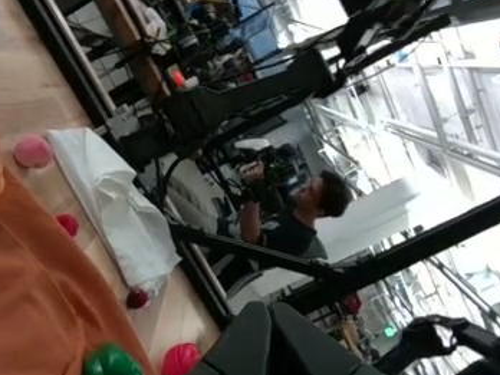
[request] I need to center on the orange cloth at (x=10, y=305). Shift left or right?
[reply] left
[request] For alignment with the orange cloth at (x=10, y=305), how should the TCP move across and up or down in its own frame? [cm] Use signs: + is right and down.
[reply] -16.5, 9.4
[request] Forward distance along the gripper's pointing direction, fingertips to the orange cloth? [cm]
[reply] 19.2
